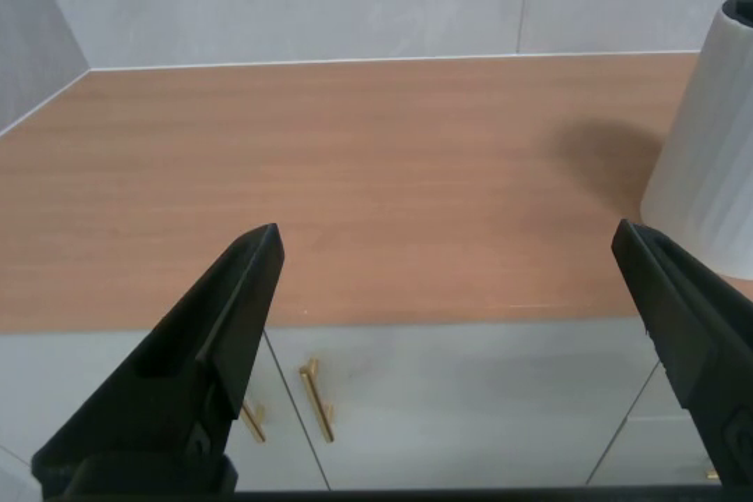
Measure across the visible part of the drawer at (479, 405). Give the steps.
Physical size ≈ 39.8 cm
Opposite edges: (298, 411), (630, 401)
Size in the image = √((630 − 298)² + (411 − 401)²) = 332 px
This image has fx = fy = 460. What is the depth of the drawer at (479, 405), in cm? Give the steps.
Depth = focal length × physical size ÷ size in the image = 460 × 39.8 ÷ 332 = 55.1 cm
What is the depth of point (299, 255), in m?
0.441
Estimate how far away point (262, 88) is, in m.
0.759
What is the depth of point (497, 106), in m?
0.703
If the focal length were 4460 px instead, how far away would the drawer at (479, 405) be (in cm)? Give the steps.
Depth = focal length × physical size ÷ size in the image = 4460 × 39.8 ÷ 332 = 534.7 cm
